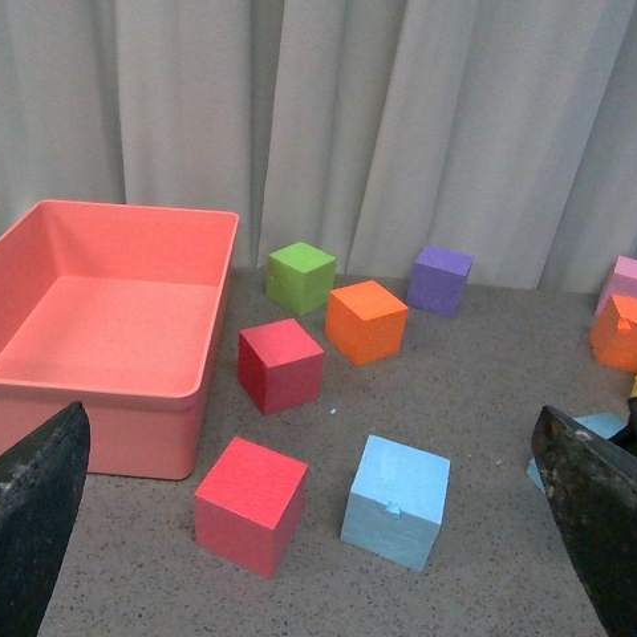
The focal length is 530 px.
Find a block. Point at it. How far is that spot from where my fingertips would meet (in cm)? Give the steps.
Where the fingertips would meet: pixel (311, 422), depth ≈ 10.2 cm
Block: pixel (251, 496), depth ≈ 34.9 cm
Forward = object depth − fingertip depth = 34.9 − 10.2 = 24.7 cm
Right of the fingertips ≈ -1.4 cm
Down from the fingertips ≈ 9.4 cm
Straight-line distance = √(forward² + right² + down²) = √(24.7² + (-1.4)² + 9.4²) = 26.5 cm
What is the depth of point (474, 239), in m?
0.71
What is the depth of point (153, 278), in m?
0.69
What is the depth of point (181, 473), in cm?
42.0
